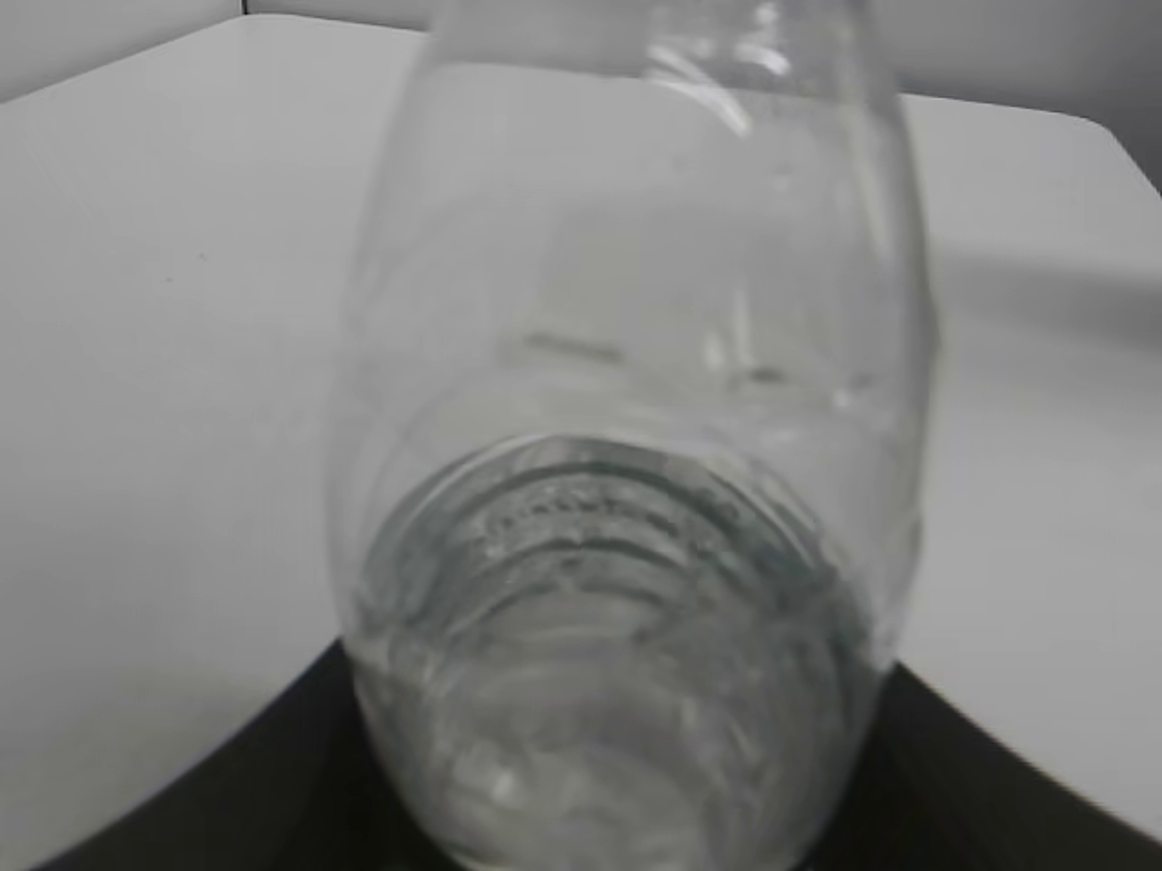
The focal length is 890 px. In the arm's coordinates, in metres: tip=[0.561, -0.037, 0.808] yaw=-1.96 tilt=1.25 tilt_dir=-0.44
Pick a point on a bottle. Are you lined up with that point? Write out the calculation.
Bottle: pixel (630, 407)
Where the gripper would land if it went straight down: below the image
Error right in the image ~ 0.021 m
Error up in the image ~ 0.135 m
Image right, in the arm's axes = (cos(yaw), sin(yaw)) = (cos(-1.96), sin(-1.96)) = (-0.379, -0.925)
Image up, in the arm's axes = (-sin(yaw), cos(yaw)) = (0.925, -0.379)
Move = error right * image right + error up * image up = 0.021 * (-0.379, -0.925) + 0.135 * (0.925, -0.379) = (0.117, -0.071) m
New position = tip + move = (0.561, -0.037) + (0.117, -0.071) = (0.678, -0.108) m
Length of the move = sqrt(0.117**2 + (-0.071)**2) = 0.137 m
Lined up (within 0.02 m)? 0.137 >= 0.02, so no
